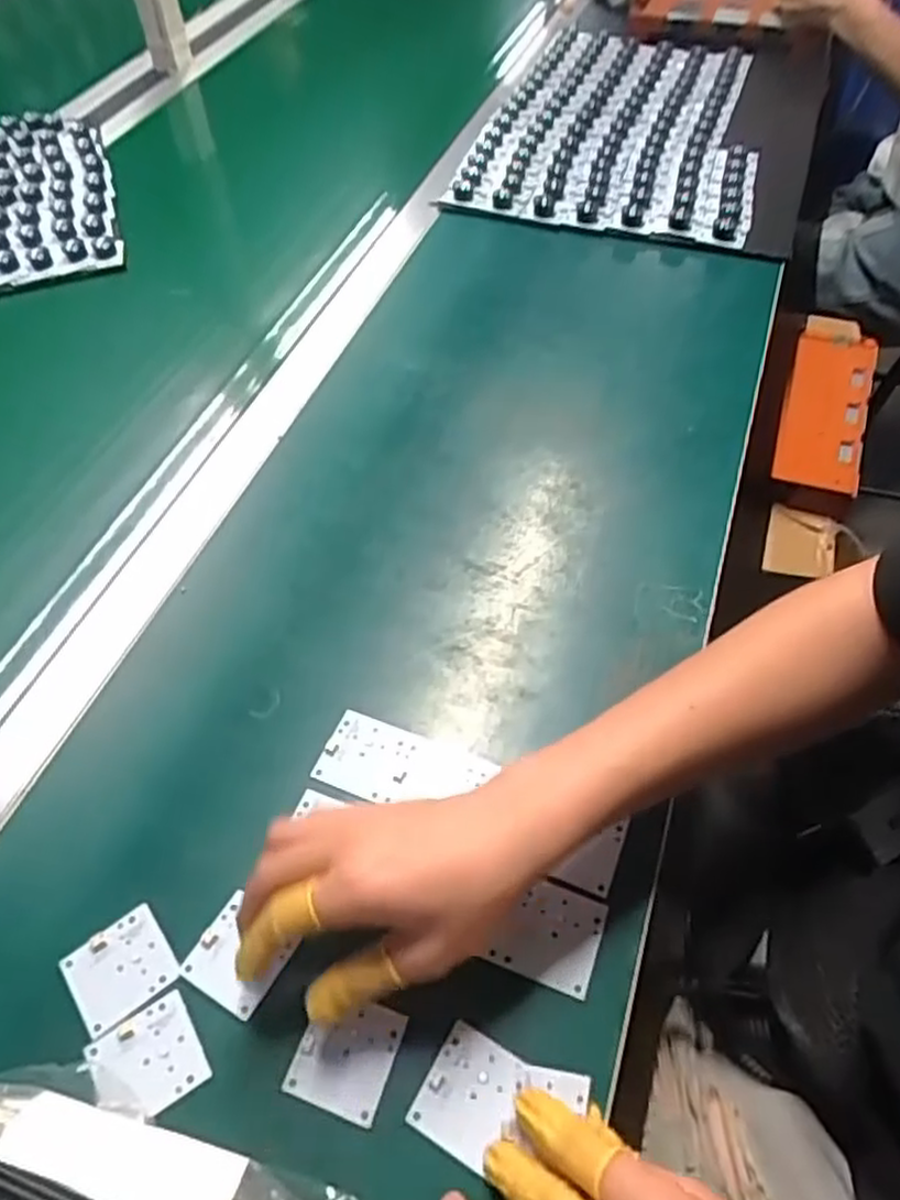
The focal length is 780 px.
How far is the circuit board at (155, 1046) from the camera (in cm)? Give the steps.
Opposite edges: (96, 1098), (196, 1032)
True size ≈ 5.6 cm
Size in pixels = sqrt((196 - 96)^2 + (1098 - 1032)^2) = 120 px
Depth = focal length * true size / size in pixels = 780 * 5.6 / 120 = 36.4 cm
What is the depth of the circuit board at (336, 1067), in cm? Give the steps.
Opposite edges: (378, 1004), (334, 1116)
True size ≈ 5.6 cm
Size in pixels = sqrt((378 - 334)^2 + (1116 - 1004)^2) = 120 px
Depth = focal length * true size / size in pixels = 780 * 5.6 / 120 = 36.4 cm
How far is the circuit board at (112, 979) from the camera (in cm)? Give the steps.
Opposite edges: (73, 1002), (166, 939)
True size ≈ 5.7 cm
Size in pixels = sqrt((166 - 73)^2 + (1002 - 939)^2) = 112 px
Depth = focal length * true size / size in pixels = 780 * 5.7 / 112 = 39.7 cm
